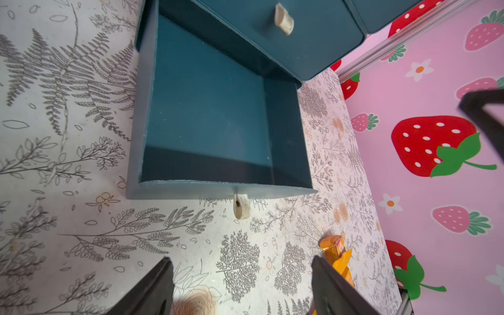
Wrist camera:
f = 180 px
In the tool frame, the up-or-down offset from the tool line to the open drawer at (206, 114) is 4.5 cm up.
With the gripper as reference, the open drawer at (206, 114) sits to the left.
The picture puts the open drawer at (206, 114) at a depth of 19.6 cm.
